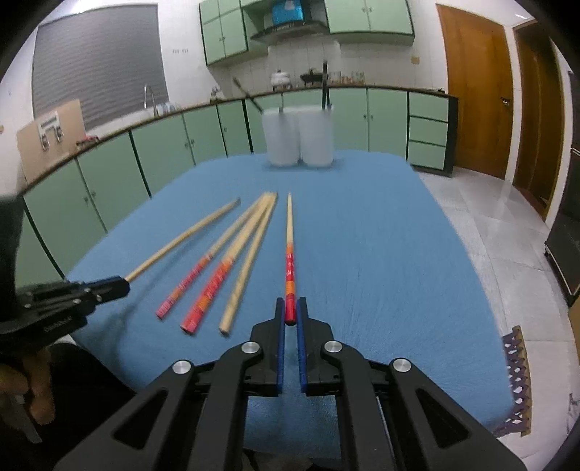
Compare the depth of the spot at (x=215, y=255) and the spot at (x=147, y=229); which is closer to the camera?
The spot at (x=215, y=255)
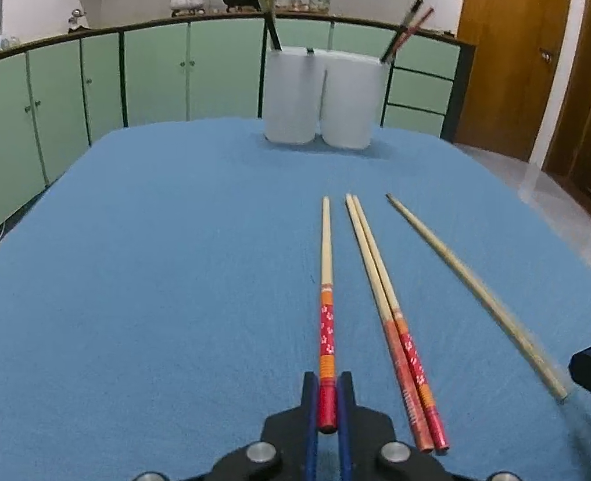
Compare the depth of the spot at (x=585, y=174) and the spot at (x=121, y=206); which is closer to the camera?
The spot at (x=121, y=206)
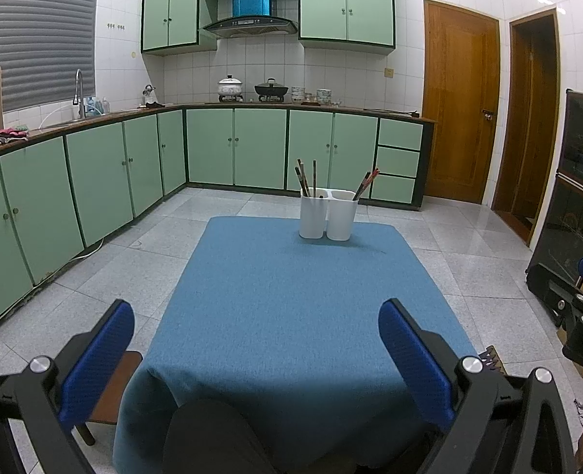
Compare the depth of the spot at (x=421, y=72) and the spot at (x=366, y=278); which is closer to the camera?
The spot at (x=366, y=278)
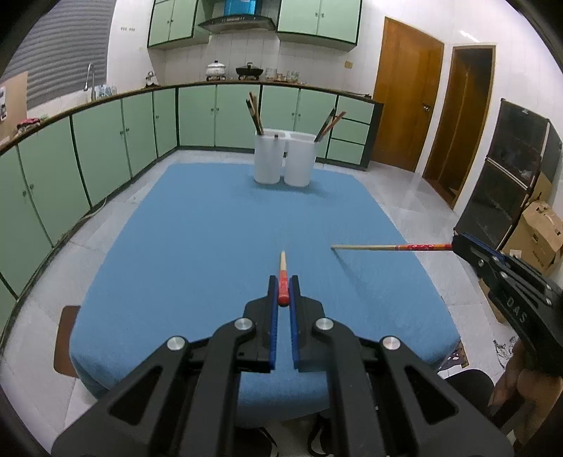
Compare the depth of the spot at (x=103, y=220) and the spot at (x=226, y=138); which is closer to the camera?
The spot at (x=103, y=220)
